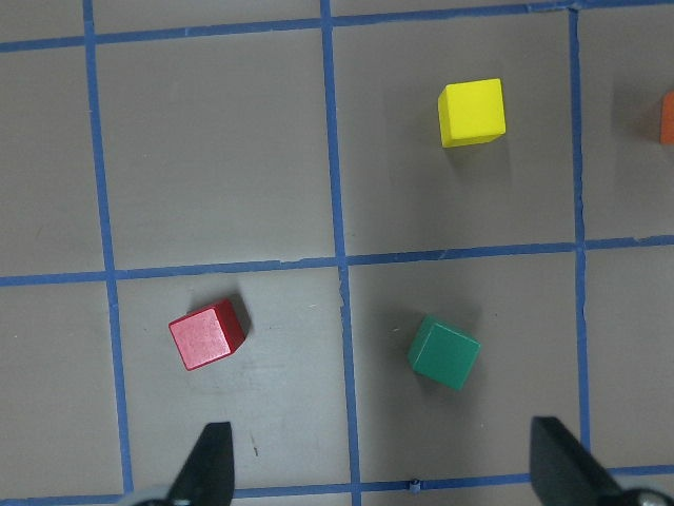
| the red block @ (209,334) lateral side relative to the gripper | left |
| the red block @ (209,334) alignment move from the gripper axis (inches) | left: 5.3, down: 1.9 |
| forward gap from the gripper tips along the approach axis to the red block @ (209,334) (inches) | 11.5 |
